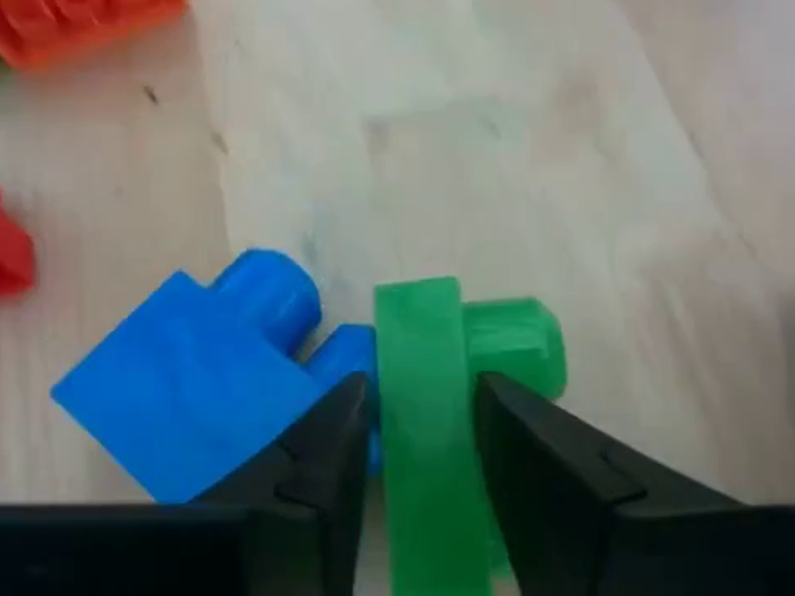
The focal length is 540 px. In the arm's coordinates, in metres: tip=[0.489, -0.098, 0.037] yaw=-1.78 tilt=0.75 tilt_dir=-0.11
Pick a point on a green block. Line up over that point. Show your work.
Green block: at (426, 406)
Going straight down, the gripper lands at: (420, 391)
Offset right in the image: about 0.002 m
Offset up in the image: about -0.005 m
Image right, in the arm's axes = (cos(yaw), sin(yaw)) = (cos(-1.78), sin(-1.78)) = (-0.208, -0.978)
Image up, in the arm's axes = (-sin(yaw), cos(yaw)) = (0.978, -0.208)
Move = offset right * image right + offset up * image up = 0.002 * (-0.208, -0.978) + (-0.005) * (0.978, -0.208) = (-0.005, -0.001) m
Goal = tip + move = (0.489, -0.098) + (-0.005, -0.001) = (0.484, -0.099) m
Length of the move = sqrt((-0.005)^2 + (-0.001)^2) = 0.005 m
Lined up to begin with (within 0.02 m)? 0.005 < 0.02, so yes
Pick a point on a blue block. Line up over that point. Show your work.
Blue block: at (194, 398)
Going straight down, the gripper lands at: (420, 391)
Offset right in the image: about -0.046 m
Offset up in the image: about -0.002 m
Image right, in the arm's axes = (cos(yaw), sin(yaw)) = (cos(-1.78), sin(-1.78)) = (-0.208, -0.978)
Image up, in the arm's axes = (-sin(yaw), cos(yaw)) = (0.978, -0.208)
Move = offset right * image right + offset up * image up = -0.046 * (-0.208, -0.978) + (-0.002) * (0.978, -0.208) = (0.008, 0.045) m
Goal = tip + move = (0.489, -0.098) + (0.008, 0.045) = (0.497, -0.053) m
Length of the move = sqrt(0.008^2 + 0.045^2) = 0.046 m
Lined up to begin with (within 0.02 m)? 0.046 >= 0.02, so no
